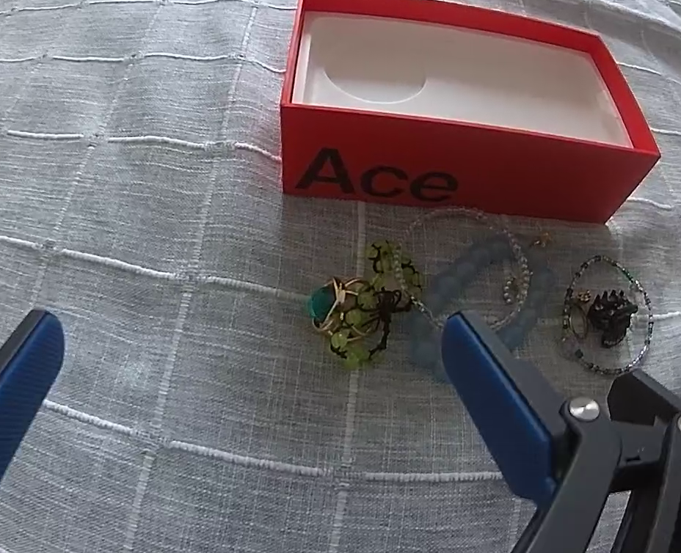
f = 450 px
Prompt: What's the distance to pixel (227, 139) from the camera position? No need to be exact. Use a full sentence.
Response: The distance between the lens and pixel (227, 139) is 21 centimetres.

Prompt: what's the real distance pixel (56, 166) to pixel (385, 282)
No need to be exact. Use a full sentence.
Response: Taking depth into account, pixel (56, 166) and pixel (385, 282) are 18 centimetres apart.

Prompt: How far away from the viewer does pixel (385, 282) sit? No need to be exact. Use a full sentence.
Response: Pixel (385, 282) appears at a camera distance of 18 centimetres.

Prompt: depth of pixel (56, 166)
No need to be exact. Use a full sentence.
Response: The depth of pixel (56, 166) is 20 centimetres.

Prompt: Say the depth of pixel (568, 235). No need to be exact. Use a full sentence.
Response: The z-distance from the camera to pixel (568, 235) is 21 centimetres.

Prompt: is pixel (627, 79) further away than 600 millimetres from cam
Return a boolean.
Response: false

